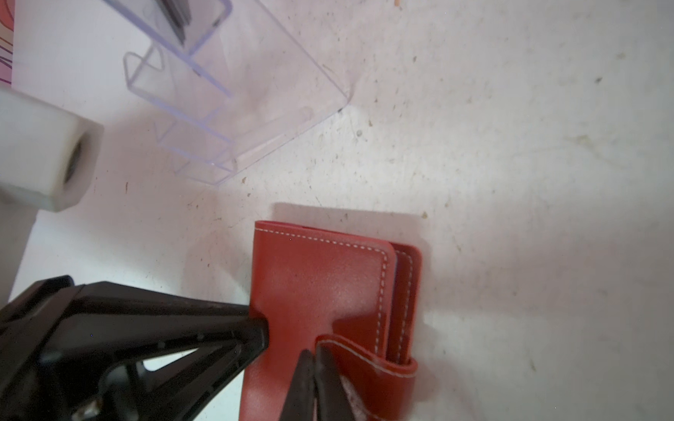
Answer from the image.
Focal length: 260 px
How far back from the lens is point 508,413?
(A) 16 cm
(B) 9 cm
Answer:
B
How far are point 348,164 and point 255,368 from each other?
(A) 11 cm
(B) 6 cm
Answer:
A
Using depth, how far is point 284,160 from point 422,25?
(A) 56 cm
(B) 16 cm
(C) 30 cm
(D) 8 cm
Answer:
D
